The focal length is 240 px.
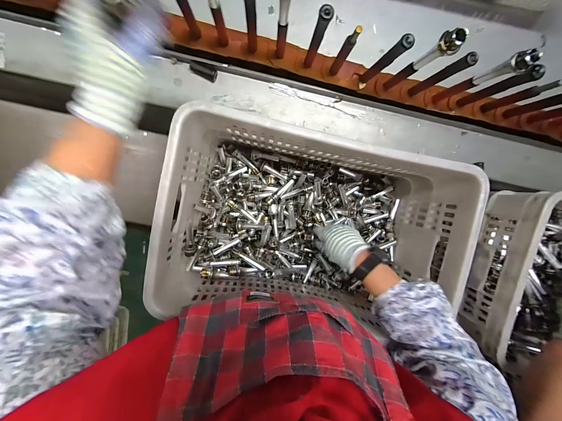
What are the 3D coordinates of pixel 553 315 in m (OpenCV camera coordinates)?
(0.556, 0.215, 0.487)

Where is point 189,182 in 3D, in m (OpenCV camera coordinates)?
(-0.176, -0.055, 0.461)

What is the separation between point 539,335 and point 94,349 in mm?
764

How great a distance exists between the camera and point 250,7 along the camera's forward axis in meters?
0.339

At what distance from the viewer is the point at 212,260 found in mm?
530

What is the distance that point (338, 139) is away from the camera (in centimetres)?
38.8

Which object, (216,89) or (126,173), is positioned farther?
(126,173)

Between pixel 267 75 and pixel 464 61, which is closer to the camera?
pixel 464 61

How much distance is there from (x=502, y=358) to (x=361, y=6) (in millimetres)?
730

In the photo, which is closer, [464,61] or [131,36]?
[131,36]

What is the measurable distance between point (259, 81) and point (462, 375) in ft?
1.805

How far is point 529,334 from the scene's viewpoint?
49.8cm

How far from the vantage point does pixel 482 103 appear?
1.607ft

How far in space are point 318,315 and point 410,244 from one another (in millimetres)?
394

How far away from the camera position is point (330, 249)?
46.7 centimetres

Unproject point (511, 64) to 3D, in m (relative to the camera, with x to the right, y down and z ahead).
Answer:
(0.311, -0.197, 0.323)

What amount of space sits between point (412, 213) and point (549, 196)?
228mm

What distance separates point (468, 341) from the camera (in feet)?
1.146

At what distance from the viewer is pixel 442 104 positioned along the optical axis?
482mm

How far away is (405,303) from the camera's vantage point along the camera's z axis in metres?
0.371

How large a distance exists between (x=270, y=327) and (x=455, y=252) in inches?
15.13

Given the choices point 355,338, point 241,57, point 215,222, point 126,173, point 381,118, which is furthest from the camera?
point 126,173

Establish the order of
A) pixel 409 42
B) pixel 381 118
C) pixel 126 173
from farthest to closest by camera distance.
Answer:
pixel 126 173 → pixel 381 118 → pixel 409 42
